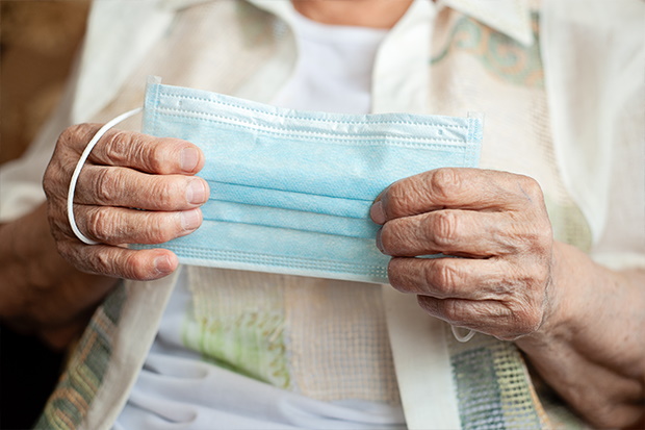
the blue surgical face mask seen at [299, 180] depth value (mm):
489
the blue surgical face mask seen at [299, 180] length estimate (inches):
7
